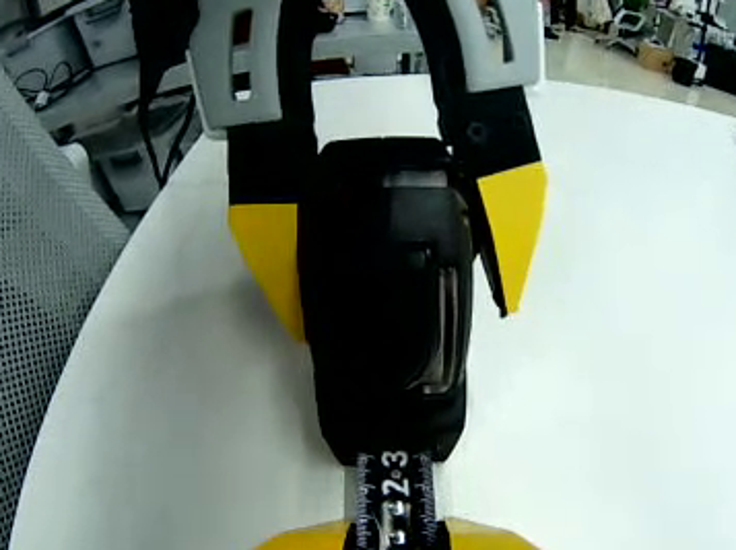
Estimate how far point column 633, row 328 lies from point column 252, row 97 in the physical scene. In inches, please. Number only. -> 7.1
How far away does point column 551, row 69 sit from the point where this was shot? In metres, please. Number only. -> 2.869
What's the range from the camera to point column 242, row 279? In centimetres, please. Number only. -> 21.0
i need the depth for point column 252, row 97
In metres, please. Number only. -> 0.111
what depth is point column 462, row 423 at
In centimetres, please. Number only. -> 12.1
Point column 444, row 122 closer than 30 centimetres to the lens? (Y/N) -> Y
